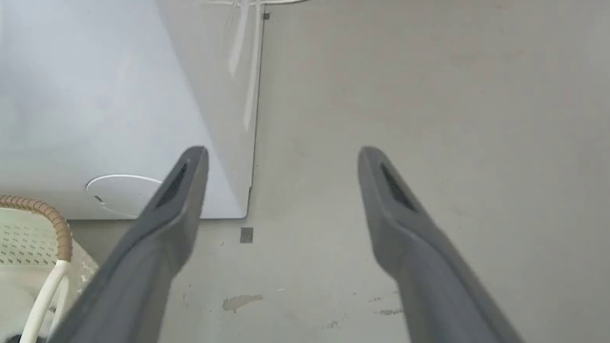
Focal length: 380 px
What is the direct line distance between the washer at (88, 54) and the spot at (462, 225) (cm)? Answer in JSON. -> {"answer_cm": 44.8}
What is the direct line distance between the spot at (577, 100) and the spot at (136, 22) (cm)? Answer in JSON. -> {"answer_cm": 62.0}
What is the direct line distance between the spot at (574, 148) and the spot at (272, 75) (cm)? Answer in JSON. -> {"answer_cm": 45.3}
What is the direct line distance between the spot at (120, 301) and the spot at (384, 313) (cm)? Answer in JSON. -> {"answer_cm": 41.9}
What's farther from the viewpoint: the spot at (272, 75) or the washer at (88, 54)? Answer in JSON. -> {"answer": "spot at (272, 75)"}
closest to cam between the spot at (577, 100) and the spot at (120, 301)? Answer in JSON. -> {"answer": "spot at (120, 301)"}
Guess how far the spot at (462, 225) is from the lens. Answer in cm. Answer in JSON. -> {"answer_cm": 49.2}
